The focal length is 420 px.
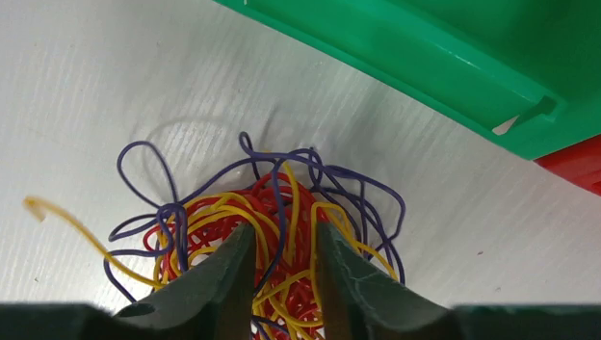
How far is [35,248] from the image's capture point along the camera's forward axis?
0.219 metres

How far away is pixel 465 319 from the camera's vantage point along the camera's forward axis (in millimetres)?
33

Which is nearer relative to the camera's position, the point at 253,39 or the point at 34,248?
the point at 253,39

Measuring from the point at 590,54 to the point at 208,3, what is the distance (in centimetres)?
13.0

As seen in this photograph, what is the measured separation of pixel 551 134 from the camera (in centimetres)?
12.3

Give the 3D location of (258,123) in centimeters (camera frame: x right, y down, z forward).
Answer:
(-1.8, -2.0, 17.9)

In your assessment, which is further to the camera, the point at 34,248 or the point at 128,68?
the point at 34,248

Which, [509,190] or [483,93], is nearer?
[483,93]

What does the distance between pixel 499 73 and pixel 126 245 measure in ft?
0.601

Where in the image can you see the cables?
(268, 200)

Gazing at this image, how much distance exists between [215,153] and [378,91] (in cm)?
7.5

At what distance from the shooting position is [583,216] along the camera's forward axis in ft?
0.570

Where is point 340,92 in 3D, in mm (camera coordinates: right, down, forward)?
(16, -31, 170)

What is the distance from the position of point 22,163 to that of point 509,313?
8.98 inches

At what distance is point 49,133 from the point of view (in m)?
0.193

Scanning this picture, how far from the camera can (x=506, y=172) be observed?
172 mm

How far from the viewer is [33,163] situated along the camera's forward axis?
0.200m

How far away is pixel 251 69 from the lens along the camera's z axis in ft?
0.562
